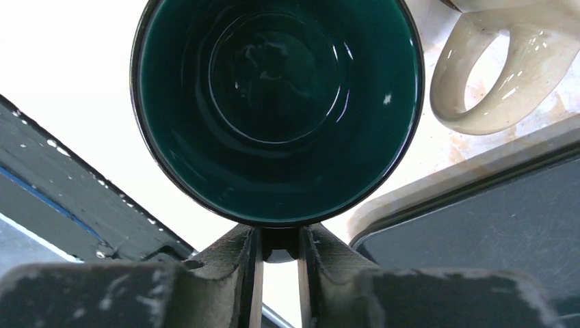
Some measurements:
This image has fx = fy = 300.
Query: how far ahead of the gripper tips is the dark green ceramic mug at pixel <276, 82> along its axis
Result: about 2.1 in
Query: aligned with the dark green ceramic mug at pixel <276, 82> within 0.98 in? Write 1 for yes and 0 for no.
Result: 0
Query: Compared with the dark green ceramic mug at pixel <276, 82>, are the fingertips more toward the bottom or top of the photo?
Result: bottom
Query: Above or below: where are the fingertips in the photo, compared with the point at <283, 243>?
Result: above
